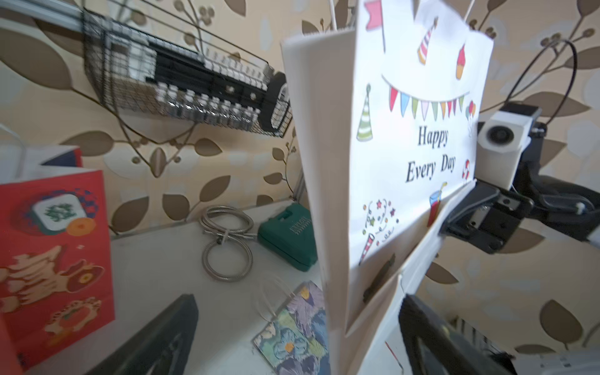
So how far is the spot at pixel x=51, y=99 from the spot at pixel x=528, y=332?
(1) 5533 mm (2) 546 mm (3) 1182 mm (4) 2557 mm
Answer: (3)
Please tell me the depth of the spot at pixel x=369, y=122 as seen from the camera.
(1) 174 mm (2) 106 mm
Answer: (2)
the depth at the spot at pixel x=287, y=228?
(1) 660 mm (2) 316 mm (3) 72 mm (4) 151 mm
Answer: (1)
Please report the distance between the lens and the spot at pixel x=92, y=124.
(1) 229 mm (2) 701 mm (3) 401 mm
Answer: (3)
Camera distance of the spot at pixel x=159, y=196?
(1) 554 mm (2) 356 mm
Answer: (1)
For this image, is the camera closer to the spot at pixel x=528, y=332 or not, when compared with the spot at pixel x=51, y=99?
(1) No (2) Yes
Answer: (1)
